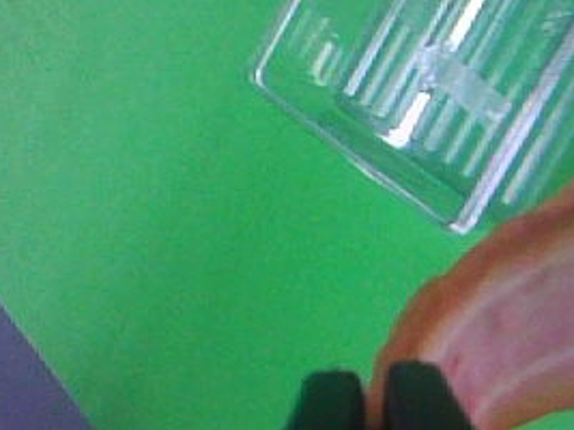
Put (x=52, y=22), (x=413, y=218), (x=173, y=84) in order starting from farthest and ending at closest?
(x=52, y=22) > (x=173, y=84) > (x=413, y=218)

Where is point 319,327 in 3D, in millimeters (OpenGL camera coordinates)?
(14, -50, -477)

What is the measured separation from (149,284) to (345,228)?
0.13 meters

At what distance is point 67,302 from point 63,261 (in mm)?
23

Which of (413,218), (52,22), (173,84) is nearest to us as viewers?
(413,218)

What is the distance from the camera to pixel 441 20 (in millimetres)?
456

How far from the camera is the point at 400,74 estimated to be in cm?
46.5

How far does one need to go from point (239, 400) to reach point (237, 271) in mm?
60

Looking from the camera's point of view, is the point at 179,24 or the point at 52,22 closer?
the point at 179,24

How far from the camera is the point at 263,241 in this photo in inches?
19.93

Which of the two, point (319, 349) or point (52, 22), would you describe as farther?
point (52, 22)

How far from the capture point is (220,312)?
0.52 metres

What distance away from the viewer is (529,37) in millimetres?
426

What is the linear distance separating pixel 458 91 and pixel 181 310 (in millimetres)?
182

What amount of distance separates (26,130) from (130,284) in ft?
0.45

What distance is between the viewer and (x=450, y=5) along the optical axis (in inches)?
17.87

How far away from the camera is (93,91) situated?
0.60m

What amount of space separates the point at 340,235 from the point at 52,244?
0.662 ft

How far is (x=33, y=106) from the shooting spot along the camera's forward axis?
64.0 centimetres

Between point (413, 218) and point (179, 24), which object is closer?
point (413, 218)

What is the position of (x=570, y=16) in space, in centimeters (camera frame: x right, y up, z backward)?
(11.2, 7.9, -41.6)

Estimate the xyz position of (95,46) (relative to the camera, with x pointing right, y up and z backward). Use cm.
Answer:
(-10.7, 9.5, -61.0)

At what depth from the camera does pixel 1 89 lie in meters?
0.66
